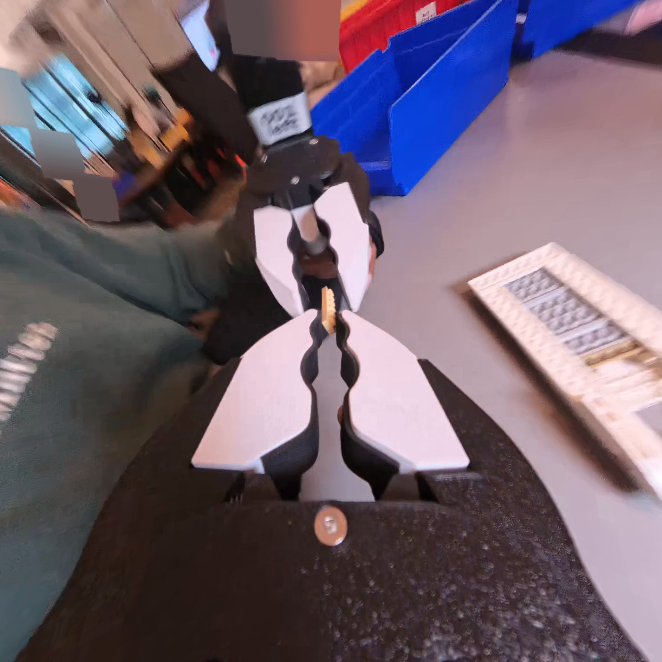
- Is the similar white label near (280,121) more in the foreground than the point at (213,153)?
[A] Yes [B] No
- A
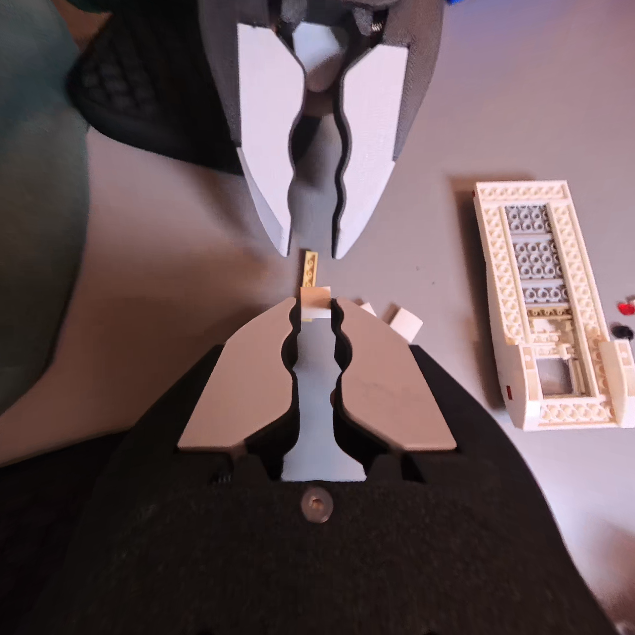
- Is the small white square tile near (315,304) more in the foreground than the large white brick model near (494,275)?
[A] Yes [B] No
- A
